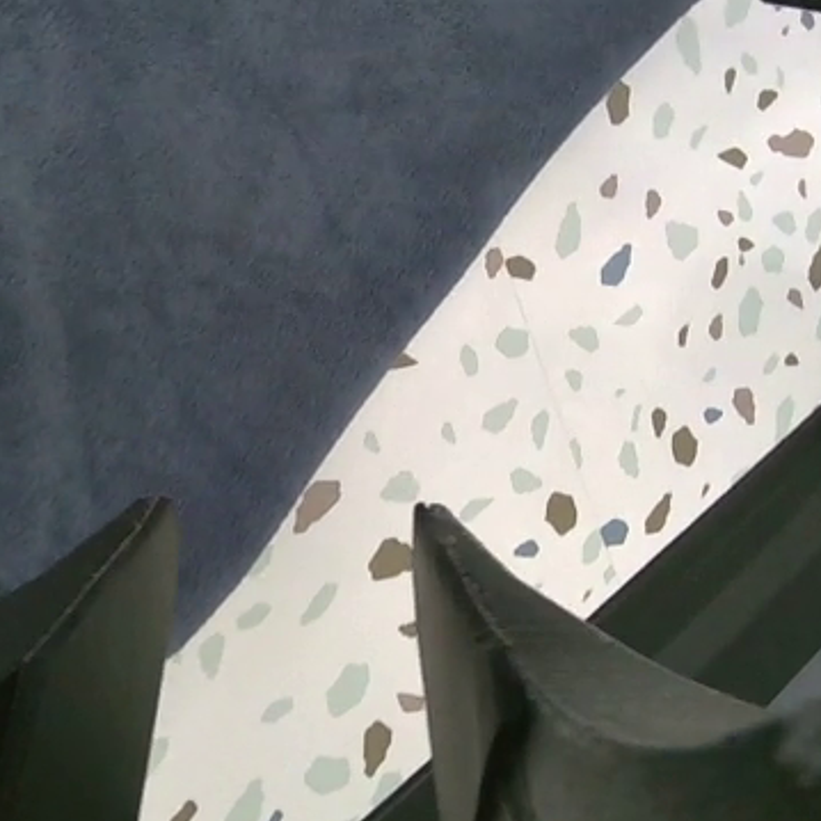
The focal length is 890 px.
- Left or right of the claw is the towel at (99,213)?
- left
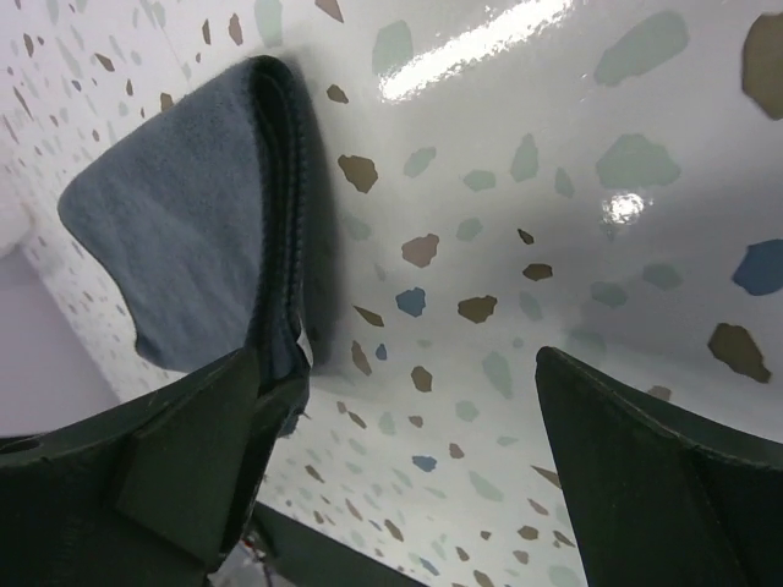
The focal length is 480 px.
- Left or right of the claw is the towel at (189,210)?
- left
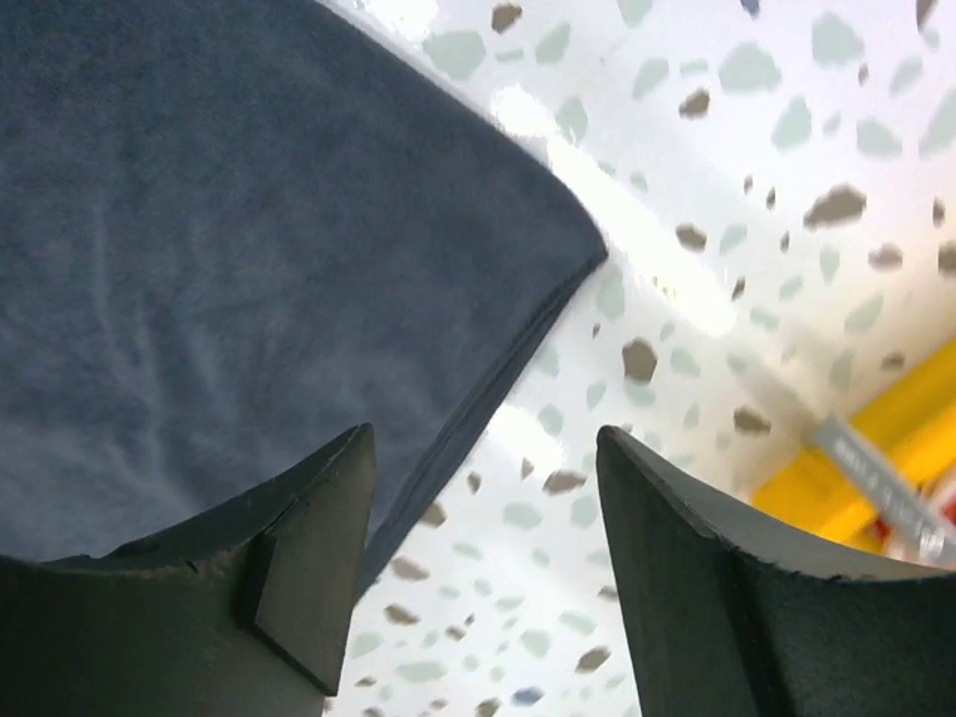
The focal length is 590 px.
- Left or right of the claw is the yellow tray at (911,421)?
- right
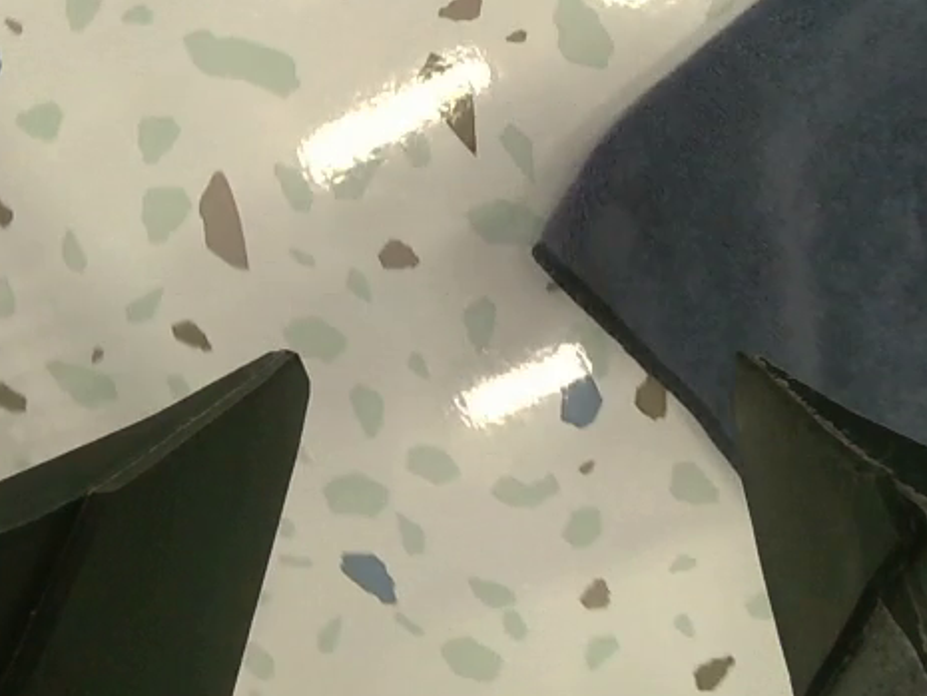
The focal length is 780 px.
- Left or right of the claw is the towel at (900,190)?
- right
